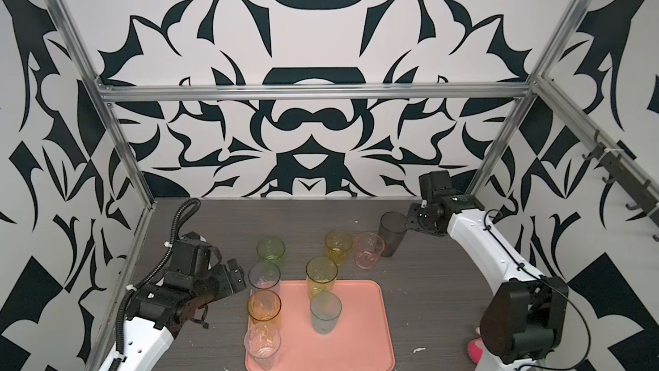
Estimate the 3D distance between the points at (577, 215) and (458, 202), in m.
0.389
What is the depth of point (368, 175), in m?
1.231
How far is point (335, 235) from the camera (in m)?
1.023
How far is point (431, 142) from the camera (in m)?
1.124
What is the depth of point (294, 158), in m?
1.161
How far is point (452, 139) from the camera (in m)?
1.105
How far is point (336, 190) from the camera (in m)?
1.273
